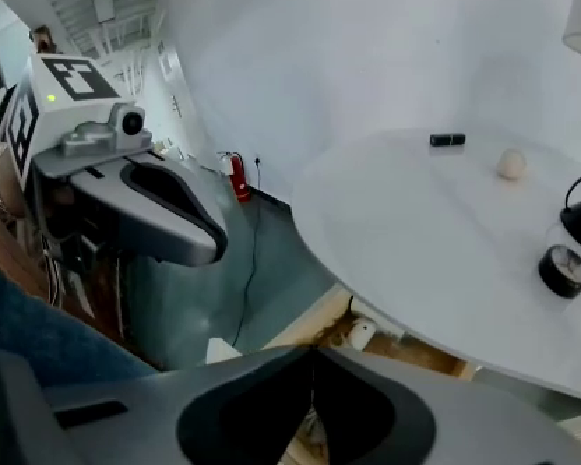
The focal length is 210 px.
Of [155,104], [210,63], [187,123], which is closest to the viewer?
[210,63]

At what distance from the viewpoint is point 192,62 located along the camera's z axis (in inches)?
68.48

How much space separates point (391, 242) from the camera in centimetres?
19.7

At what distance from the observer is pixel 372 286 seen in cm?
16.2

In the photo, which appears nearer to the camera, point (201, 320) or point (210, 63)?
point (201, 320)

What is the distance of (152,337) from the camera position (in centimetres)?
122.9

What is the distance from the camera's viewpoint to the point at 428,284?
15.1 centimetres

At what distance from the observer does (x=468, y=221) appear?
0.193 meters

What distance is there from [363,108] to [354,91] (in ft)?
0.248

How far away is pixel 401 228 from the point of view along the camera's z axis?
0.210 m

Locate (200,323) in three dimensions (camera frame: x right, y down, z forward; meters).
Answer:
(-0.580, 0.564, 1.237)

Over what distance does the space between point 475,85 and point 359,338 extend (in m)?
0.677

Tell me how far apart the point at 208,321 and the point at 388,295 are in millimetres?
1331

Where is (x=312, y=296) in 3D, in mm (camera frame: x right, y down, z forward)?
(122, 375, 1189)

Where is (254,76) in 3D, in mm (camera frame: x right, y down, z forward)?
(-236, -948, 1135)

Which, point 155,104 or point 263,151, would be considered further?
point 155,104

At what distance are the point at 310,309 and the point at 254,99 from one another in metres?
1.409

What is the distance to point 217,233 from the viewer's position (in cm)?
13.2

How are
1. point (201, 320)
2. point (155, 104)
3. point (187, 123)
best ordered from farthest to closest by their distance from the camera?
1. point (155, 104)
2. point (187, 123)
3. point (201, 320)

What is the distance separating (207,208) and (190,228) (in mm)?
26

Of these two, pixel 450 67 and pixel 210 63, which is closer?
pixel 450 67

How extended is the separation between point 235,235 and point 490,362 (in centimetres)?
184.8

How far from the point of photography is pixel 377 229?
8.49 inches
